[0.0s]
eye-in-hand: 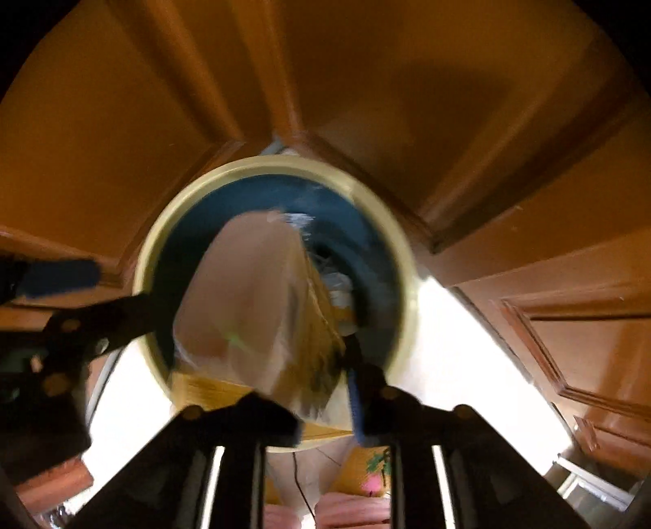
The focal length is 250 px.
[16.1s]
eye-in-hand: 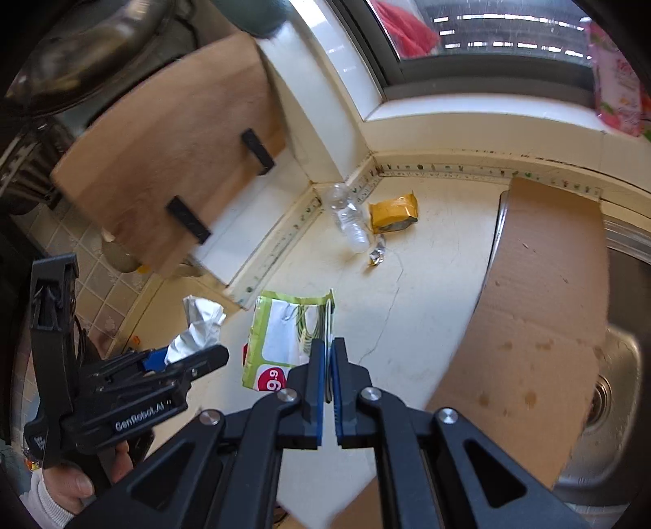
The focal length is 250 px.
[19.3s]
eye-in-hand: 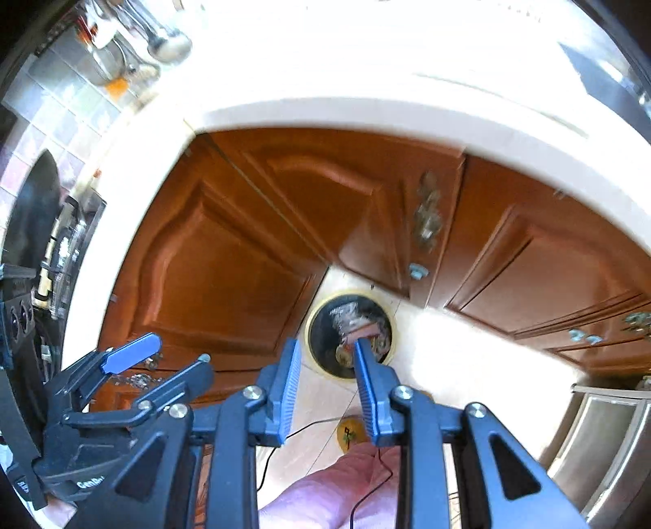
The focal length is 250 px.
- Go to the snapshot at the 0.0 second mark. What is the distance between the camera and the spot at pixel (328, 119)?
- about 23.7 centimeters
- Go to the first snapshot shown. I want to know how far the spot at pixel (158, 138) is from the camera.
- about 19.7 centimeters
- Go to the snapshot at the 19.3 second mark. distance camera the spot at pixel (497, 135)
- about 10.7 centimeters
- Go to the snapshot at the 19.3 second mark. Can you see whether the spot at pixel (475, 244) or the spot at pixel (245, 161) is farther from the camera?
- the spot at pixel (245, 161)
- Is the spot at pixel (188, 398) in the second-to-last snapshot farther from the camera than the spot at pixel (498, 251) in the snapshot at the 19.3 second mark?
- yes
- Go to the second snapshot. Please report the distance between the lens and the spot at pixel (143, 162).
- about 19.9 centimeters
